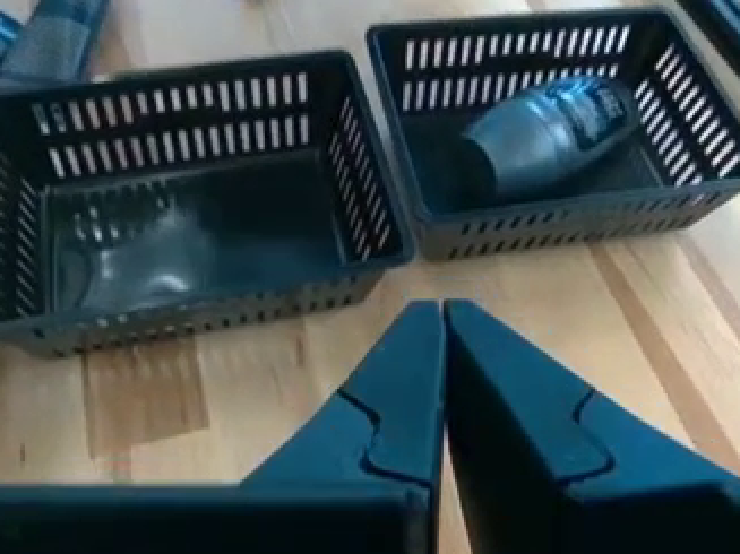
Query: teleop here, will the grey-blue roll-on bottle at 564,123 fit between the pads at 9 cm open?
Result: yep
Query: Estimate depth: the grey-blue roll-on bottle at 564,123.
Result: I'd estimate 32.3 cm.
